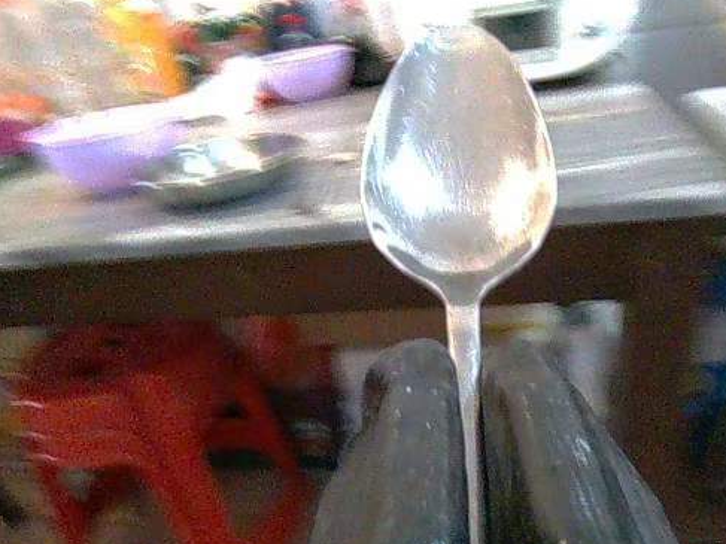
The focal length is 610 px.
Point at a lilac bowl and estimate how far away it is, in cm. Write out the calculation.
Pixel: (307, 72)
Endpoints: (265, 81), (352, 66)
Size in the image = √((352 − 265)² + (81 − 66)²) = 88 px
True size ≈ 13.2 cm
Distance = focal length × true size ÷ size in the image = 610 × 13.2 ÷ 88 = 91.5 cm
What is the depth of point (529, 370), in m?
0.08
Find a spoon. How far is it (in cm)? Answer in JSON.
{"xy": [459, 184], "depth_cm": 11.9}
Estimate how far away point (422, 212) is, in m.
0.12
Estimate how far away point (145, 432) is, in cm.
83.7
